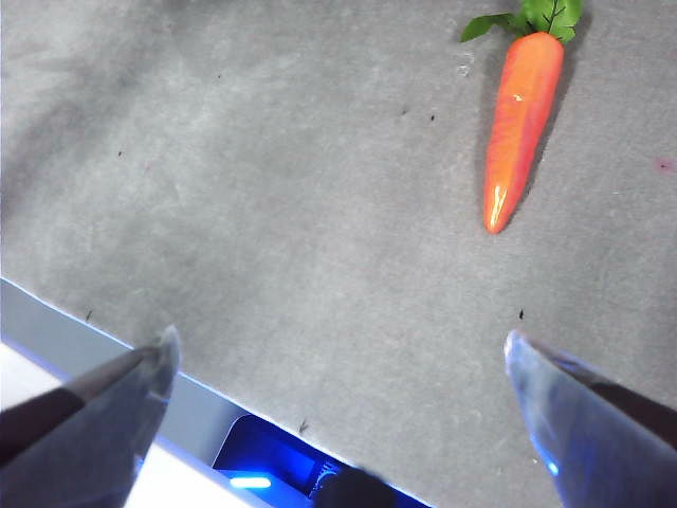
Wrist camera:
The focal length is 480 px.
**Question:** Measure the straight-line distance from the spot at pixel (36, 52) to the carrot @ (519, 126). A rough figure will do. Use a full sentence.
**Answer:** In the real scene, the spot at pixel (36, 52) and the carrot @ (519, 126) are separated by 550 mm, point to point.

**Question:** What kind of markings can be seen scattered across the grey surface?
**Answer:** The grey surface has a few small dark specks scattered across it.

**Question:** Camera-to-carrot @ (519, 126) range? A rough figure will do. Tell me briefly.
**Answer:** The carrot @ (519, 126) appears at a camera distance of 315 mm.

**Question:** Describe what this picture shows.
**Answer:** A shiny orange carrot with green leaves lies on a speckled grey surface, with two gripper fingers reaching in from the bottom corners and a blue-lit area at the bottom edge.

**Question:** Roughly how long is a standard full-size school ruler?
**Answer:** About 30 centimetres

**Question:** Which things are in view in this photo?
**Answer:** In view are a carrot with green leaves, a grey surface, two gripper fingers, and a white edge and a blue-lit area at the bottom.

**Question:** What's the camera depth reading for the spot at pixel (490, 211)? A rough figure will do. Use a full sentence.
**Answer:** The spot at pixel (490, 211) is at a depth of 320 mm.

